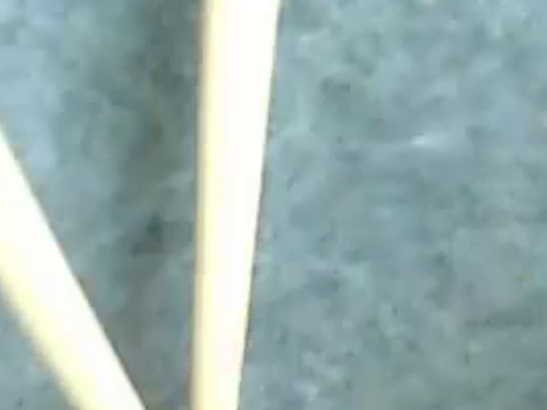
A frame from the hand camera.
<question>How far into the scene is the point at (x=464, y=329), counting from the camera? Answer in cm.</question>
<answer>roughly 13.0 centimeters</answer>
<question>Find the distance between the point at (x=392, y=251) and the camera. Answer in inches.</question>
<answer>roughly 4.9 inches</answer>
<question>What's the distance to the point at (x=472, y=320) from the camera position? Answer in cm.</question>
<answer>roughly 12.9 centimeters</answer>
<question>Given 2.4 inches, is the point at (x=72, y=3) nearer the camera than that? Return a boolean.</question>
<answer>false</answer>
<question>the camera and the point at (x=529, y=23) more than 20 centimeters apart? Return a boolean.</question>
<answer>false</answer>
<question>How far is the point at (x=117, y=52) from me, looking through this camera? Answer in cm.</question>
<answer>roughly 11.6 centimeters</answer>
